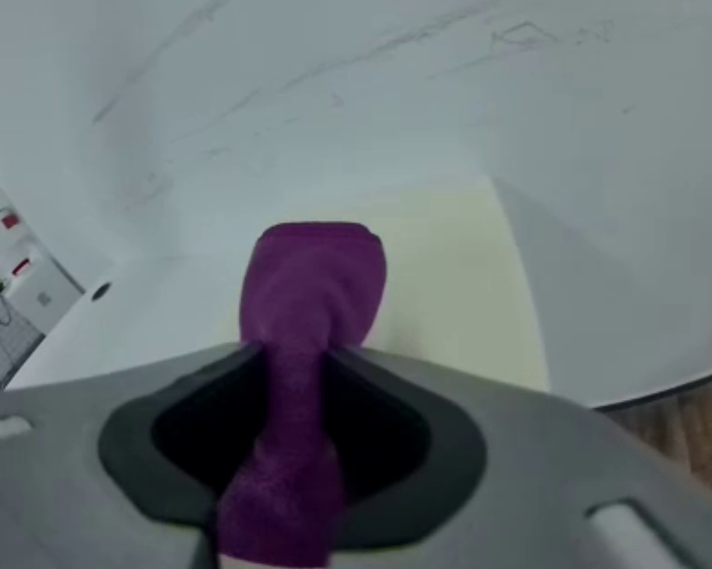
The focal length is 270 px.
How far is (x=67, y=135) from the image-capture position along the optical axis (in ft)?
0.930

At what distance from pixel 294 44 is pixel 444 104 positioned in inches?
5.97

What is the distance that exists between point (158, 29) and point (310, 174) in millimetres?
254

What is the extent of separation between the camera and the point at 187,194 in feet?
1.156

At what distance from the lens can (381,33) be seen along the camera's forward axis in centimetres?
17.3

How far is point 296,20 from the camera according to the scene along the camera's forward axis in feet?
0.545

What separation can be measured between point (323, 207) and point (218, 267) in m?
0.228

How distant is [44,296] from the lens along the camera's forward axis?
78.9cm

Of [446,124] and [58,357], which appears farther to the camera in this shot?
[58,357]

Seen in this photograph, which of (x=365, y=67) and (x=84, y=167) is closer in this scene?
(x=365, y=67)

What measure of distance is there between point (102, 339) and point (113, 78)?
45.6 cm

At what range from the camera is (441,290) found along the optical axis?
22.2 centimetres

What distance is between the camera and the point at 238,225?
1.256ft

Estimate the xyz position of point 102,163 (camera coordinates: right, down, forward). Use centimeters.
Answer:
(-45.9, -19.8, 32.9)

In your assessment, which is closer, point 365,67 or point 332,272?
point 332,272

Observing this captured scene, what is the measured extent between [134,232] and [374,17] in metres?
0.601

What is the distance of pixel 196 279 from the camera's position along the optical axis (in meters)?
0.426

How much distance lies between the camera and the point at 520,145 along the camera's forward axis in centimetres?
23.5

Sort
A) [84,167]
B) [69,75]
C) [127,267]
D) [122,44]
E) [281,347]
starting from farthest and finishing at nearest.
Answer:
[127,267] > [84,167] > [69,75] > [122,44] > [281,347]

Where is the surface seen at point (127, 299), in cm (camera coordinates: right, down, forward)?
(-45.5, 5.8, 44.8)

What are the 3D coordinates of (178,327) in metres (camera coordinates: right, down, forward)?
(-0.260, 0.077, 0.365)

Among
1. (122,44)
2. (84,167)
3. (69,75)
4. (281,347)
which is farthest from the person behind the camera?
(84,167)
